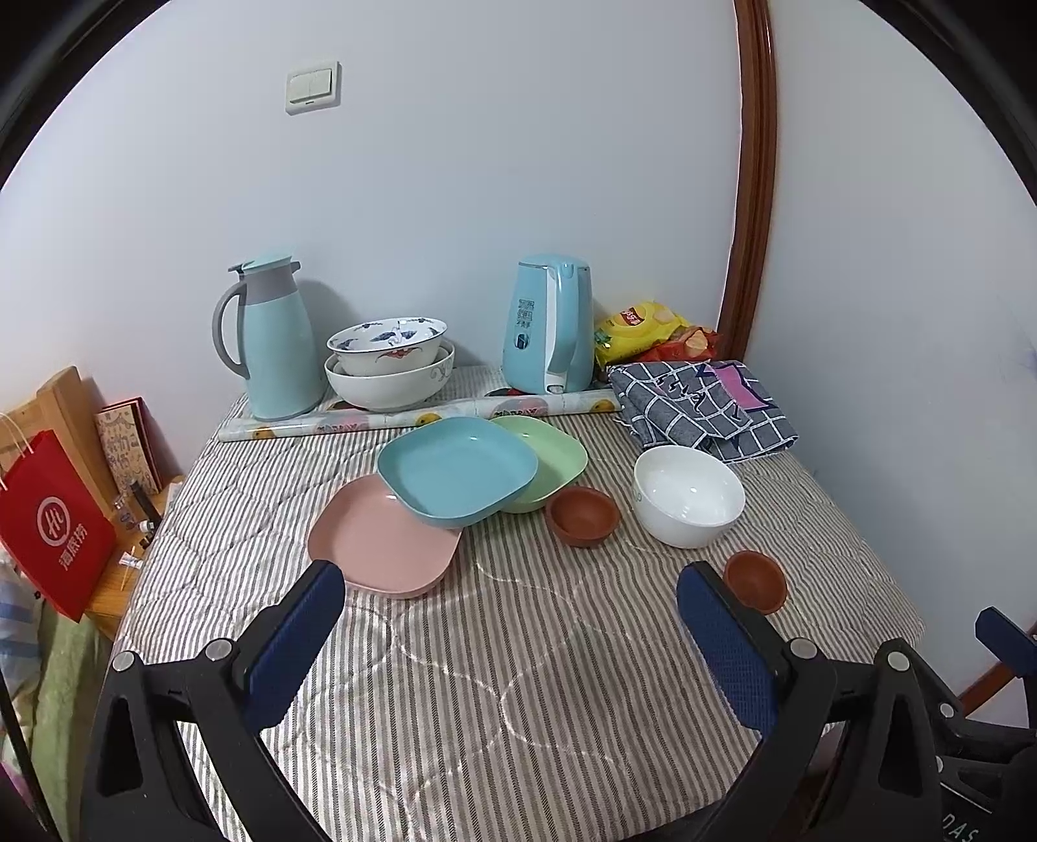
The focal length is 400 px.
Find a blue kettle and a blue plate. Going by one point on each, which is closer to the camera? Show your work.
Blue kettle: pixel (549, 340), depth ≈ 54.4 cm
Blue plate: pixel (455, 471), depth ≈ 41.0 cm
Comparison: 41.0 < 54.4
Closer: blue plate
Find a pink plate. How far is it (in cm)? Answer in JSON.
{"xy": [383, 550], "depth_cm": 35.8}
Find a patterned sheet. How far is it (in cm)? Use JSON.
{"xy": [538, 700], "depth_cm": 25.3}
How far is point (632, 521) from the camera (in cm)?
40.8
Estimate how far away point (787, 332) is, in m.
0.612
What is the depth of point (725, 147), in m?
0.532
